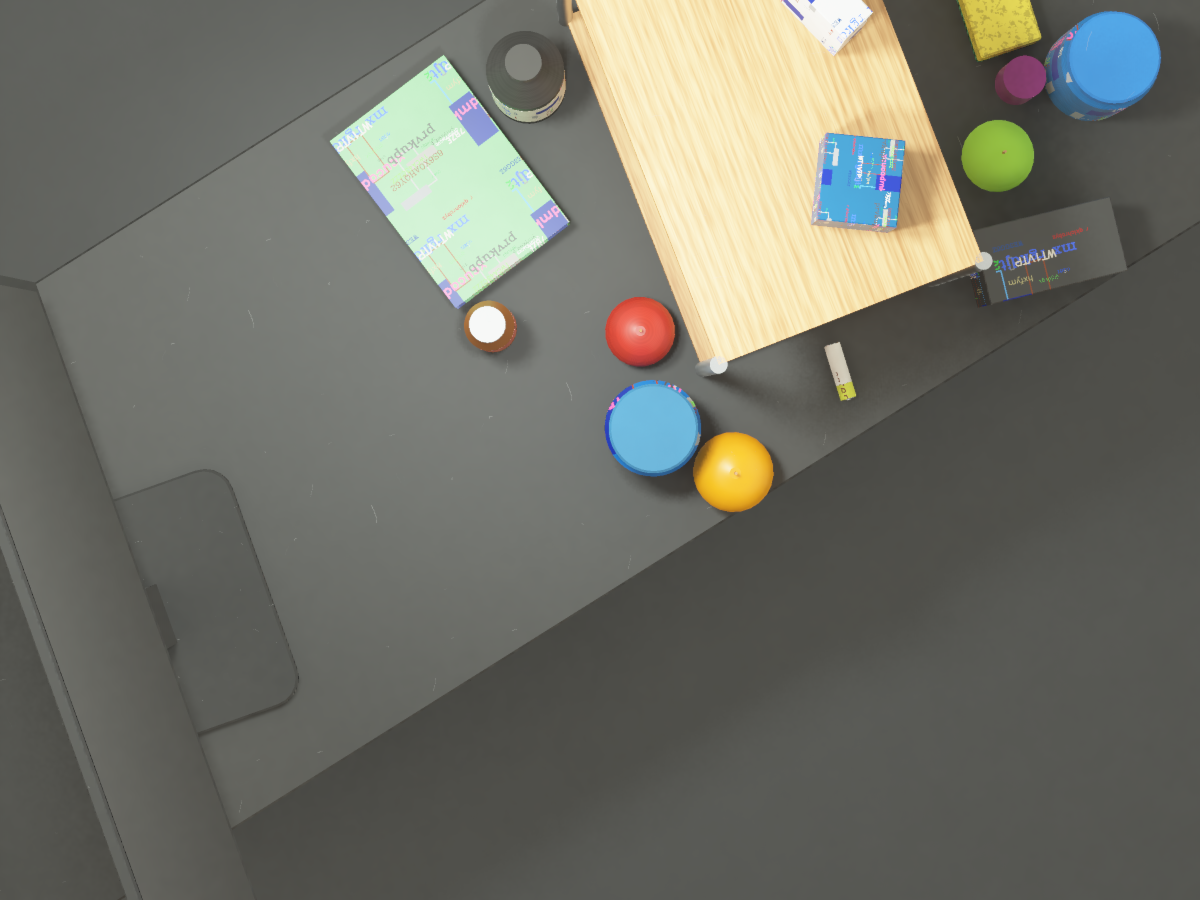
Checking the bottle at column 526, row 76 against point column 364, row 61, the farther from the camera turns out to be point column 364, row 61.
The monitor at column 132, row 624 sits 190 cm from the camera.
As the crow flies, the monitor at column 132, row 624 to point column 825, row 776 is 112 cm.
Weighing the book at column 450, row 182 against point column 721, row 855 for camera distance, the nearer is the book at column 450, row 182.
The distance between the camera and the box at column 1048, row 252 comes out to 203 cm.
Of the two, point column 640, row 42 and point column 1169, row 462, the farther is point column 1169, row 462.
The distance between the lens and point column 686, row 865 is 279 cm.
A straight line from the bottle at column 526, row 76 to point column 0, row 807 would be 80 cm long.
